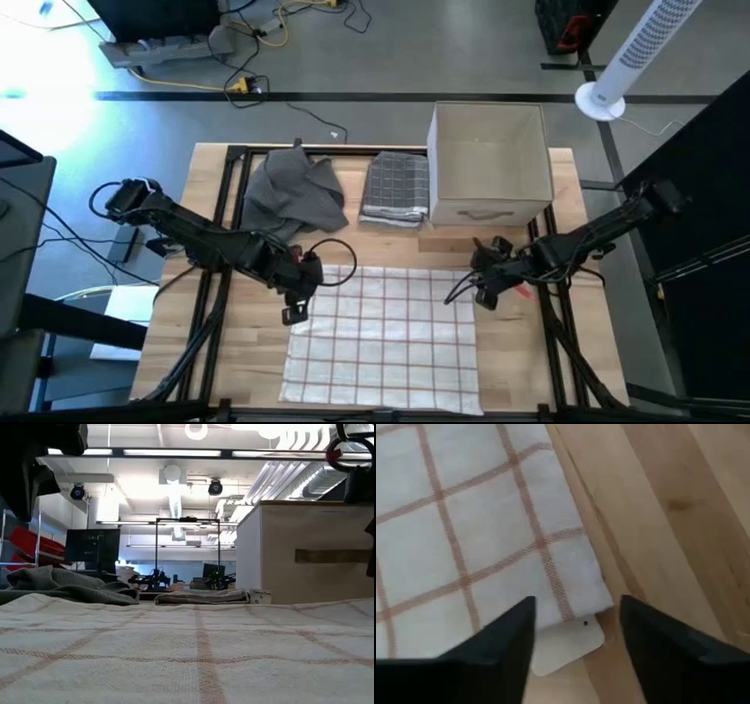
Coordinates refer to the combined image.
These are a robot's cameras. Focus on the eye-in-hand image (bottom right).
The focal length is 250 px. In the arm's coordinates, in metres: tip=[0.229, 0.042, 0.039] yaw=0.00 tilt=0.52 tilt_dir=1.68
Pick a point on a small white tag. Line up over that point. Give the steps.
Small white tag: pixel (568, 650)
Where the gripper would land: (578, 606)
Gap right in the picture ≈ -0.007 m
Gap up in the picture ≈ -0.027 m
Picture right, in the arm's axes = (cos(yaw), sin(yaw)) = (cos(0.00), sin(0.00)) = (1.000, 0.000)
Picture up, in the arm's axes = (-sin(yaw), cos(yaw)) = (0.000, 1.000)
Move = gap right × picture right + gap up × picture up = -0.007 × (1.000, 0.000) + (-0.027) × (0.000, 1.000) = (-0.007, -0.027) m
Target = tip + move = (0.229, 0.042) + (-0.007, -0.027) = (0.222, 0.015) m
Length of the move = √((-0.007)² + (-0.027)²) = 0.028 m
Lined up before the move (within 0.02 m)? 0.028 ≥ 0.02, so no
